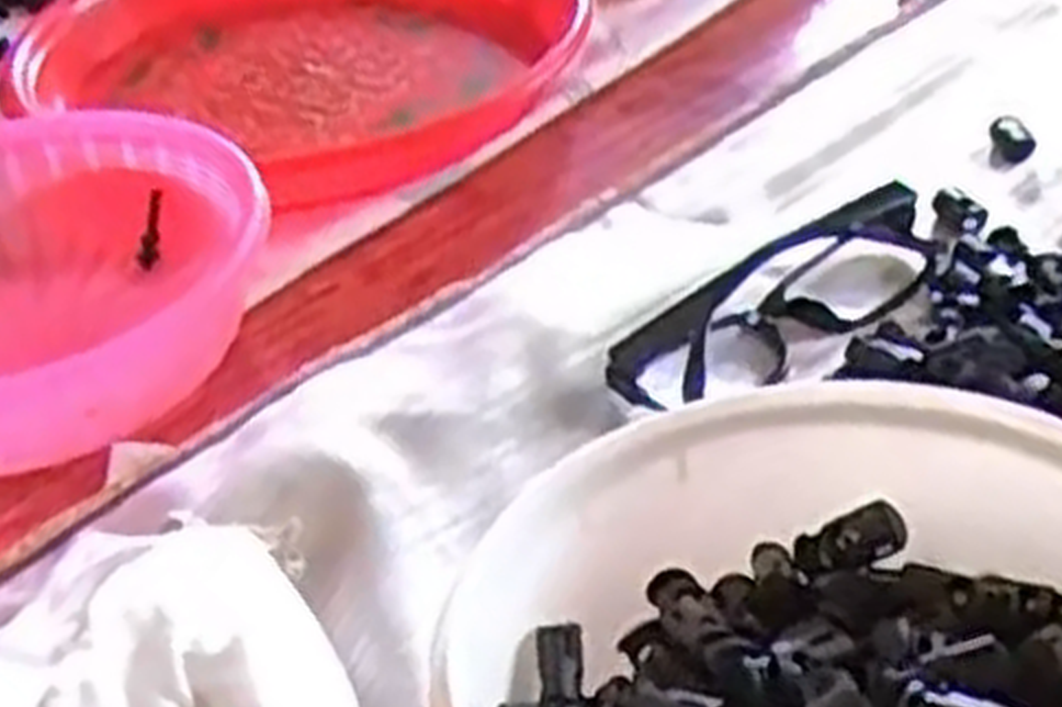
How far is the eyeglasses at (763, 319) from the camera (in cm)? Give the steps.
Opposite edges: (610, 390), (917, 210)
Physical size ≈ 11.8 cm
Apparent size = √((917 − 610)² + (390 − 210)²) = 356 px
Focal length ≈ 1540 px
Distance = focal length × physical size ÷ apparent size = 1540 × 11.8 ÷ 356 = 51.0 cm
